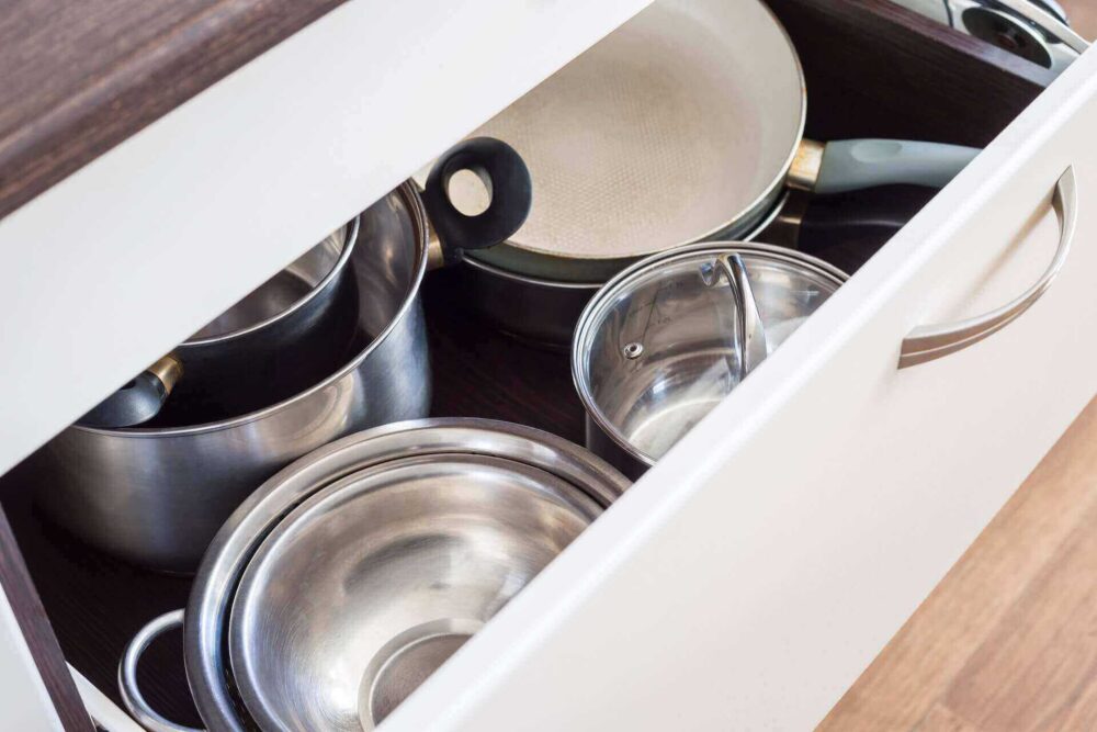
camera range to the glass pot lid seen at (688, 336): 1.256 metres
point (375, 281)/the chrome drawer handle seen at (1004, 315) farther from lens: Point (375, 281)
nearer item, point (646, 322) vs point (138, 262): Point (138, 262)
